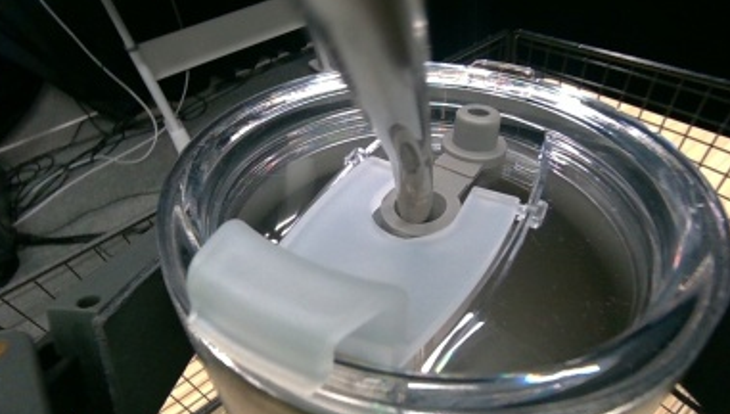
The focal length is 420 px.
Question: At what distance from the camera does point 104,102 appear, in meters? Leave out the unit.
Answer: 1.788

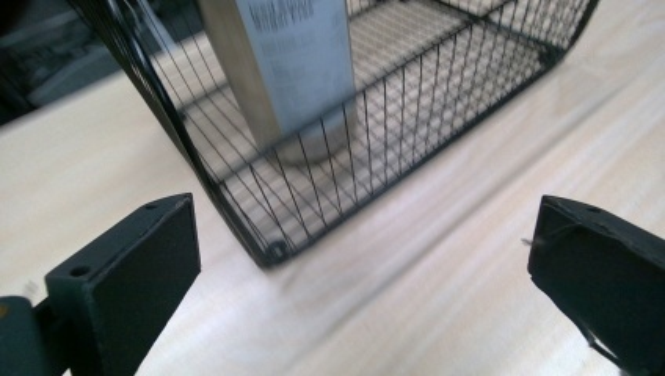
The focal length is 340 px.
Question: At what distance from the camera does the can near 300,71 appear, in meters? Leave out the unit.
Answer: 0.192

